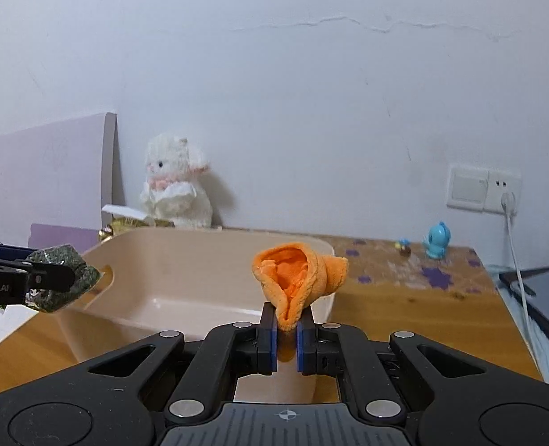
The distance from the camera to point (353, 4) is 55.0 centimetres.
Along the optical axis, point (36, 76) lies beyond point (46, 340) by 40.5 centimetres.
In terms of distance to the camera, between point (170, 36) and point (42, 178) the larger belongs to point (42, 178).
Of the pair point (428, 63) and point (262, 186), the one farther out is point (262, 186).
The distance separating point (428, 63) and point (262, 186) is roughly 44.0 centimetres.
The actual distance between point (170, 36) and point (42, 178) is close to 55.1 centimetres.
